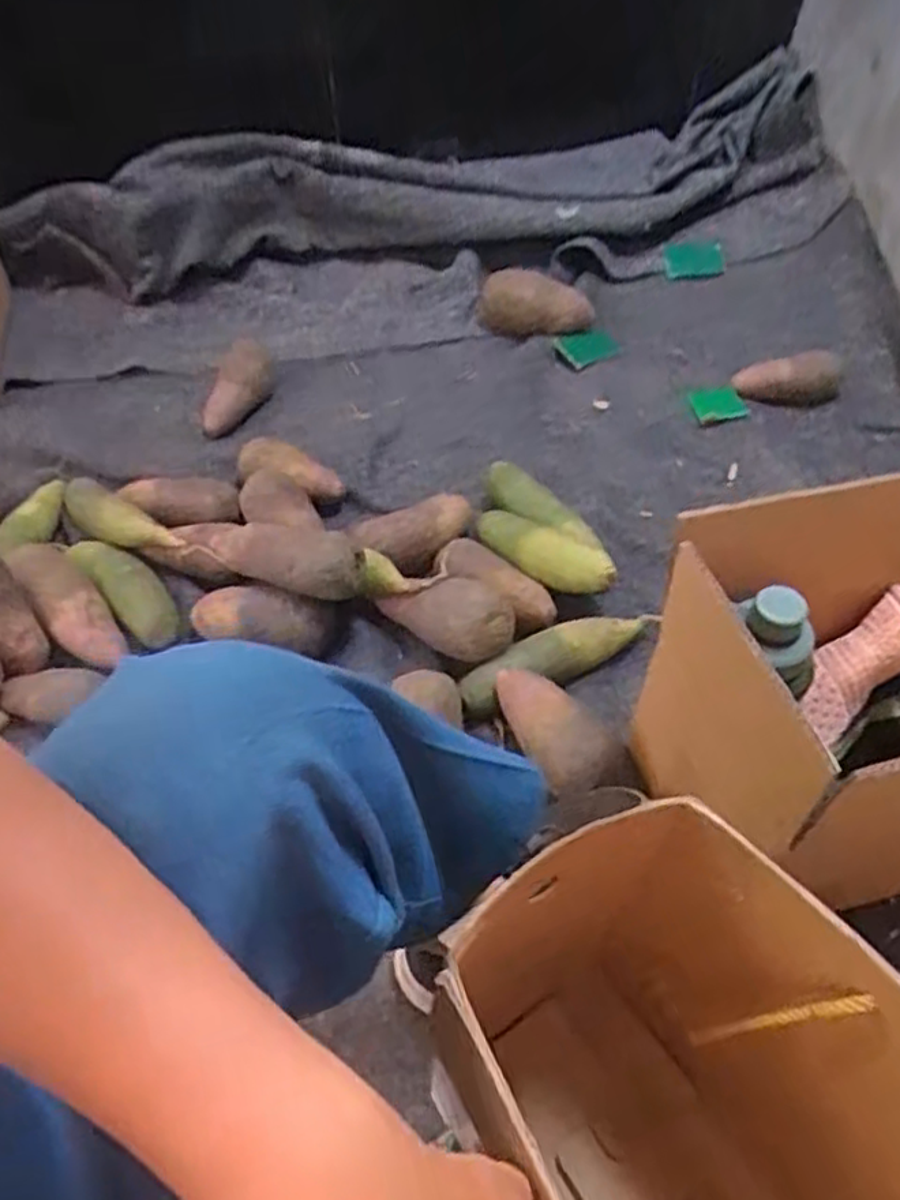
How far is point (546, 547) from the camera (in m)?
0.879
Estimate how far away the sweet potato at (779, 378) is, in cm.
118.4
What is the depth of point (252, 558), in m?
0.858
